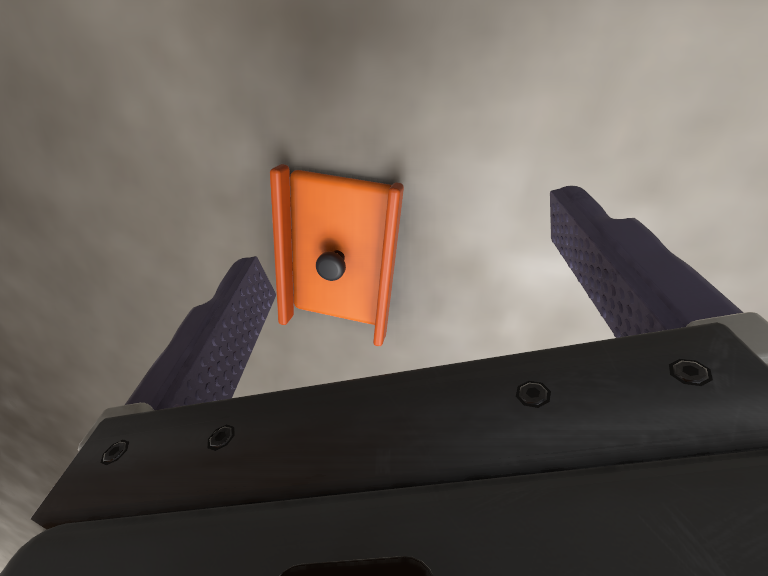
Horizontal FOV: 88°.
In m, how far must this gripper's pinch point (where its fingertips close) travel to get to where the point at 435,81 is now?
0.14

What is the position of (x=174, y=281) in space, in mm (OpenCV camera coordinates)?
(-197, -6, 373)

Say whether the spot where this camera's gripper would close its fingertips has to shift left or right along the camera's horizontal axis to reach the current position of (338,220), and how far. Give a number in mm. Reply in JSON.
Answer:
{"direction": "left", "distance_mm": 39}

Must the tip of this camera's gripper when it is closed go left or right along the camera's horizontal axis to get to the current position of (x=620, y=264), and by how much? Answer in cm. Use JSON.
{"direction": "right", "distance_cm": 5.1}

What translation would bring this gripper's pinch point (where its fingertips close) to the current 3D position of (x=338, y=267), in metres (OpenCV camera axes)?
(-0.039, 0.001, 0.132)

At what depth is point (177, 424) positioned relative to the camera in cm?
7.1

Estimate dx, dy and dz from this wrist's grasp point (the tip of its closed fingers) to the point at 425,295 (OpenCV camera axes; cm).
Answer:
(2.7, 2.2, 16.7)

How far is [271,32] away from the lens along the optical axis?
0.819 feet

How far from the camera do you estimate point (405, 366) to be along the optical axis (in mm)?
360

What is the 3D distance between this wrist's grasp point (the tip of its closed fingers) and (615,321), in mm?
78

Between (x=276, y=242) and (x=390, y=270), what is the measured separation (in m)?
0.09

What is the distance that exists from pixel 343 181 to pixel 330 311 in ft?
0.36

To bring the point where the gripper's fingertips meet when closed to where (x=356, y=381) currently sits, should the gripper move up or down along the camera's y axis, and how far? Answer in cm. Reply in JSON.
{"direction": "down", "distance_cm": 3.2}

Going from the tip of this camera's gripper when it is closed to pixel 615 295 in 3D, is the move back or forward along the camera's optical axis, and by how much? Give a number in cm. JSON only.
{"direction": "back", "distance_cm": 5.4}

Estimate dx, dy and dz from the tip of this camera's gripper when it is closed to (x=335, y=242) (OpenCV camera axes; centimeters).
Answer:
(-4.3, -1.9, 14.8)

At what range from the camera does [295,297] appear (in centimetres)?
33.5

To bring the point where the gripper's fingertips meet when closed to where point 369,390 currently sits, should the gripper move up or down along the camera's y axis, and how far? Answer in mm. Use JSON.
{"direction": "down", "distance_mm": 33}

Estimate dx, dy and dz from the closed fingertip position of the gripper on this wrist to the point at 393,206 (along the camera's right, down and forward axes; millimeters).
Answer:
(0, -37, 105)

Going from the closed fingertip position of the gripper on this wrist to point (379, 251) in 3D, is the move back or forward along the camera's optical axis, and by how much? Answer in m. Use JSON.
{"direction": "forward", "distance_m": 0.143}

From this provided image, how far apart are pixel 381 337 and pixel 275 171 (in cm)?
14.5
